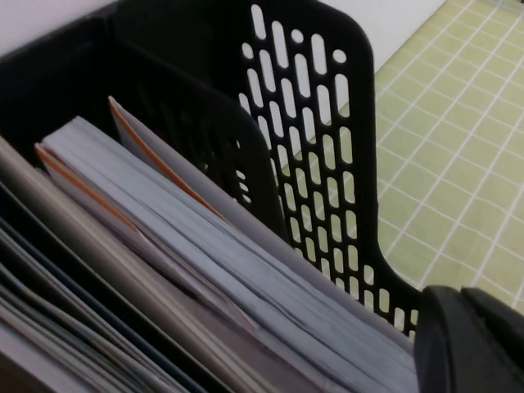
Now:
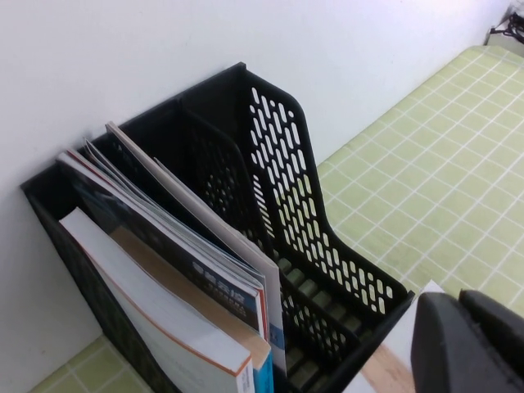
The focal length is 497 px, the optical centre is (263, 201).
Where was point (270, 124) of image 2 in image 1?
[285, 80]
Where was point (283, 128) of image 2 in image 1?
[315, 86]
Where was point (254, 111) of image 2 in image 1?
[251, 56]
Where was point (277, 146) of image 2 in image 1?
[295, 121]
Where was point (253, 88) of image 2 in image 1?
[255, 7]
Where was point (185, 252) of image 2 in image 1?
out of view
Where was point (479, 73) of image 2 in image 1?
[478, 22]
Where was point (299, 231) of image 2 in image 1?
[314, 260]
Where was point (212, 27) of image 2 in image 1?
out of view
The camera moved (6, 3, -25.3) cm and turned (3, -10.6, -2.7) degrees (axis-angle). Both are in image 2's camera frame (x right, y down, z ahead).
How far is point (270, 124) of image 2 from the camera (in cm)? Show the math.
Match in image 1: (285, 80)
Lens distortion: small
Corrected for the turn = (285, 80) rotated by (-3, 10.6, 2.7) degrees = (383, 108)
Disparity in x = 383 - 270 = 113 px
Pixels from centre = 383 - 263 = 120 px
Depth = (focal length * move right - pixels from centre * move ahead) / disparity = (497 * 6 - 120 * (-25.3)) / 113 = (2982 - (-3036)) / 113 = 6018 / 113 = 53.3 cm
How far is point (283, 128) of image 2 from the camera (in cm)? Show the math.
Match in image 1: (315, 86)
Lens distortion: small
Corrected for the turn = (315, 86) rotated by (-3, 10.6, 2.7) degrees = (415, 114)
Disparity in x = 415 - 283 = 132 px
Pixels from centre = 415 - 263 = 152 px
Depth = (focal length * move right - pixels from centre * move ahead) / disparity = (497 * 6 - 152 * (-25.3)) / 132 = (2982 - (-3845.6)) / 132 = 6827.6 / 132 = 51.7 cm
